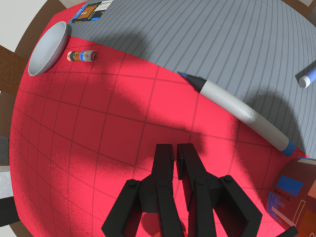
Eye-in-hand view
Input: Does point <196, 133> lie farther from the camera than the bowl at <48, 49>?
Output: No.
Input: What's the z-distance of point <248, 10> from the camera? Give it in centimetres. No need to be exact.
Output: Approximately 11 centimetres.
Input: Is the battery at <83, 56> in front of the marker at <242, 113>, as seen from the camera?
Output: No.
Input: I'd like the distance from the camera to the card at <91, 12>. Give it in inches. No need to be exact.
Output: About 7 inches from the camera.
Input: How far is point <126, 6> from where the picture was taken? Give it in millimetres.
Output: About 152 millimetres from the camera.
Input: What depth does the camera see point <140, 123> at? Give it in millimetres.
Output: I'd say 124 millimetres.
